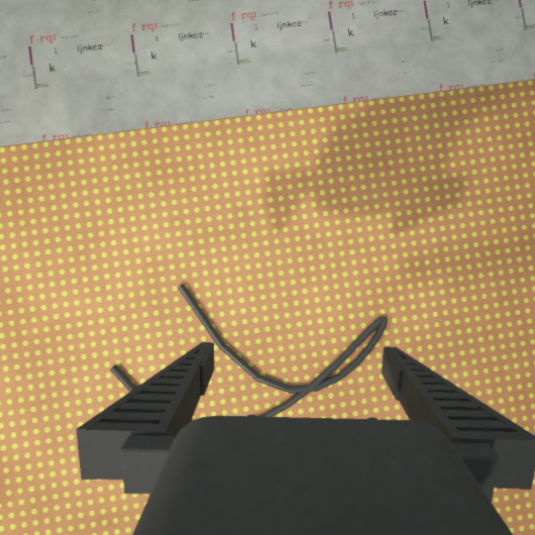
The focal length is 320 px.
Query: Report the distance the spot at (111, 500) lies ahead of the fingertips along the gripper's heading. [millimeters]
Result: It's 85 mm.
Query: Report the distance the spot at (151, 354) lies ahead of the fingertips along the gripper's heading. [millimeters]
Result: It's 112 mm.
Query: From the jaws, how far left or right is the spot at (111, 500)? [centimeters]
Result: I'd say 15.5 cm to the left.
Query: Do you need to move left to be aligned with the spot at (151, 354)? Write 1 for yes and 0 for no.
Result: 1
